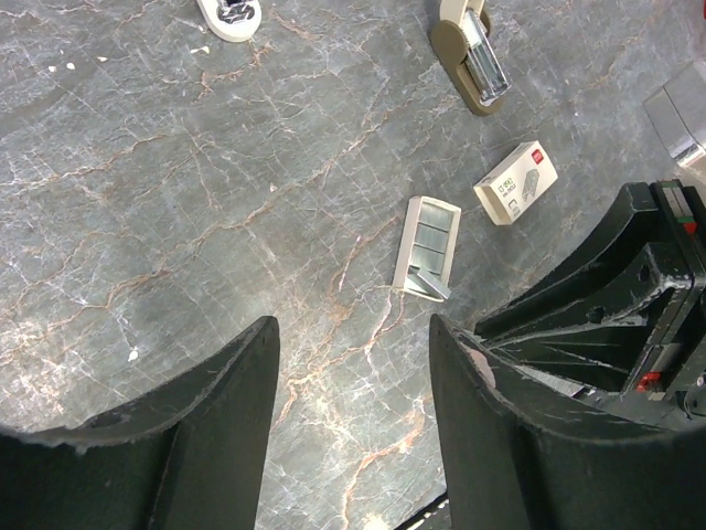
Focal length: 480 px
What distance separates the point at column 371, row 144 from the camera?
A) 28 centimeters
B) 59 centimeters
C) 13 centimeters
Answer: A
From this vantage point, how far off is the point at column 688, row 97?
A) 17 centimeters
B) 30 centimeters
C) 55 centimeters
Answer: A
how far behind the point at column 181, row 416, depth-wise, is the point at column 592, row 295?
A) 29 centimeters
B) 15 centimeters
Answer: B
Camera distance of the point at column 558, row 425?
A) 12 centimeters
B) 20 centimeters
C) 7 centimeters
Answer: C
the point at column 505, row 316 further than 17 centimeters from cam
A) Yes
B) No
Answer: A
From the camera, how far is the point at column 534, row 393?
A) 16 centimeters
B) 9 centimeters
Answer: B
